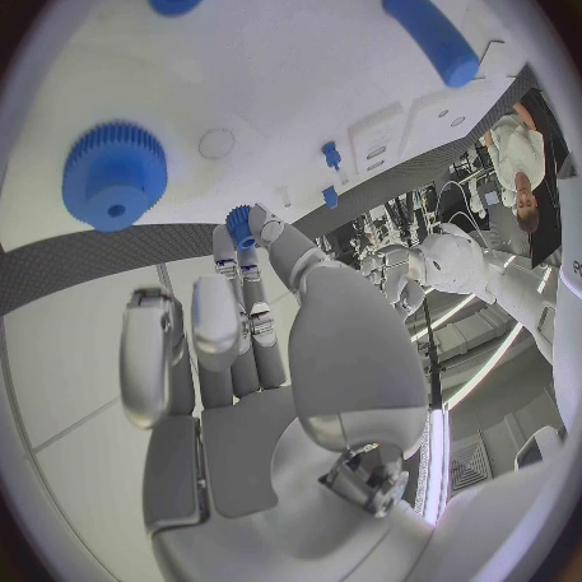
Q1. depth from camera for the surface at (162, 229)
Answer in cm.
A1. Approx. 14.7 centimeters.

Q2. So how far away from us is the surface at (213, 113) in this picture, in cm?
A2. Approx. 6.7 centimeters.

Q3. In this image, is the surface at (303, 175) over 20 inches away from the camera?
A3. No.

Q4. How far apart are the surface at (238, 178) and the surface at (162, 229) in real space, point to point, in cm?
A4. Approx. 9.5 centimeters.

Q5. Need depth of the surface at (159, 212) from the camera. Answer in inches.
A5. Approx. 4.5 inches.

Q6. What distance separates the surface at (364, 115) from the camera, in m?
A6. Approx. 0.106 meters.

